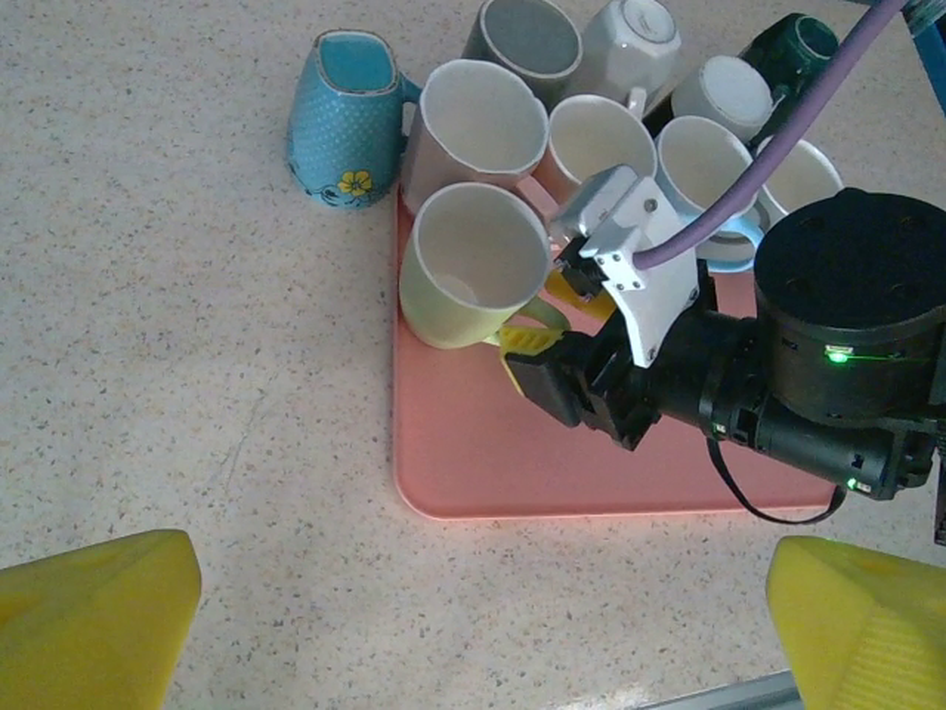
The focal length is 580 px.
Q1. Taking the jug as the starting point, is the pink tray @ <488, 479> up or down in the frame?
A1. Down

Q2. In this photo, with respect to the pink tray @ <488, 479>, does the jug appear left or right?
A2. Left

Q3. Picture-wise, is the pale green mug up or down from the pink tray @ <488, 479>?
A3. Up

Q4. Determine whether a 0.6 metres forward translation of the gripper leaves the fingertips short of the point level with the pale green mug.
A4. No

